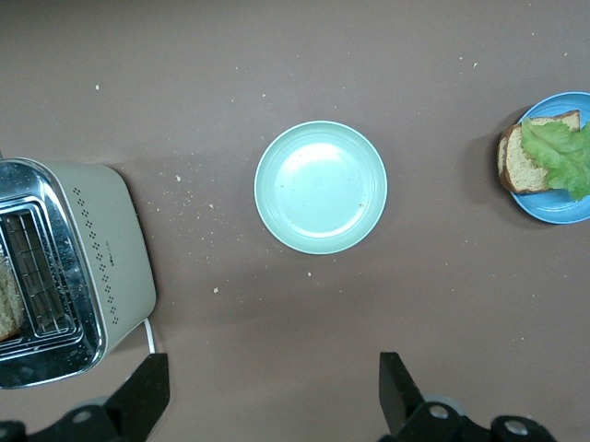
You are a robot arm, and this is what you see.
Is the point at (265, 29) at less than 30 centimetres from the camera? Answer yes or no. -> No
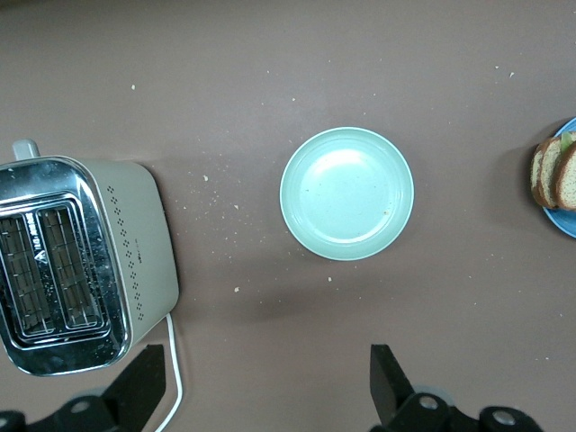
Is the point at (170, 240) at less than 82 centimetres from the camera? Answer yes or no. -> Yes
